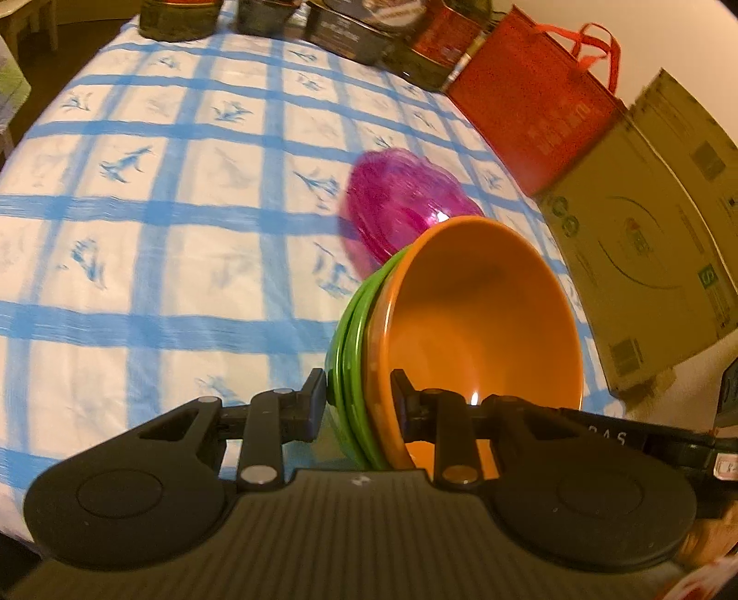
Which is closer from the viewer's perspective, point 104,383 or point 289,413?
point 289,413

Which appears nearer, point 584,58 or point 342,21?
point 584,58

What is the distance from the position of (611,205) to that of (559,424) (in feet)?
1.853

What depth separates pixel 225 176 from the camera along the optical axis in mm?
319

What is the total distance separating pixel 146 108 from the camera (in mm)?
314

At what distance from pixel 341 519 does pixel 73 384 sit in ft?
0.793

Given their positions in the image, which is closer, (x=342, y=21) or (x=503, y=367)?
(x=503, y=367)

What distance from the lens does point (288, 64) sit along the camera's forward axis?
477 mm

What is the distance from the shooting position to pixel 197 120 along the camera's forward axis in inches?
13.29

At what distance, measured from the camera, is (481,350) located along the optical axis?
215mm

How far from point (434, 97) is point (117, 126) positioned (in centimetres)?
61.6

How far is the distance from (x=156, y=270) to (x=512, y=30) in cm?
74.3

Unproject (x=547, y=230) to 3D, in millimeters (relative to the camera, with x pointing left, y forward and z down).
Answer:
(-353, 574, -116)

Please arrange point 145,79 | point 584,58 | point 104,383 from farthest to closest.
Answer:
point 584,58 > point 145,79 > point 104,383

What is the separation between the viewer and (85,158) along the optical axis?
252 millimetres

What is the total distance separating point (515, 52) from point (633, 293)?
506mm

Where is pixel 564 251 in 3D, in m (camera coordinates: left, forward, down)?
(-0.381, 0.559, -0.076)

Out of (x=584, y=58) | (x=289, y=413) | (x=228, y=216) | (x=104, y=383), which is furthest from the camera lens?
(x=584, y=58)

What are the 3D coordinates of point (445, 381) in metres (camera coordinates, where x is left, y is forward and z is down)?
(-0.053, 0.205, 0.055)

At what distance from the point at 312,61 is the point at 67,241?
503 mm

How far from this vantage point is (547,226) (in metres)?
0.595

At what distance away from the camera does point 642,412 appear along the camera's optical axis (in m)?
0.469

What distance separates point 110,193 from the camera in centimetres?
25.2
